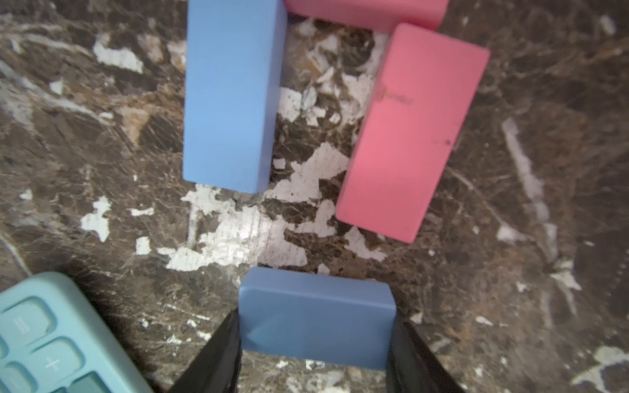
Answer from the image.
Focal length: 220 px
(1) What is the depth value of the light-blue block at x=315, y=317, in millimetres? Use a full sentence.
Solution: The light-blue block at x=315, y=317 is at a depth of 85 mm.
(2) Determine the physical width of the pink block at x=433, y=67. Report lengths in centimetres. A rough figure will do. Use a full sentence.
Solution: The real-world width of the pink block at x=433, y=67 is close to 3 cm.
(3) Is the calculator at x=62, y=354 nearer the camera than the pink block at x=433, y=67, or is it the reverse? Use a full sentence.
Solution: In the depth comparison of the calculator at x=62, y=354 and the pink block at x=433, y=67, the closer one is the pink block.
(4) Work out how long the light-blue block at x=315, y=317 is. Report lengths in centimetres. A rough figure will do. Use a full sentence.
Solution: The actual length of the light-blue block at x=315, y=317 is close to 6 cm.
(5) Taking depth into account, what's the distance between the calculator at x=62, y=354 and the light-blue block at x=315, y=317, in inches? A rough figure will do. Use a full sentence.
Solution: The real-world distance between the calculator at x=62, y=354 and the light-blue block at x=315, y=317 is approximately 5 in.
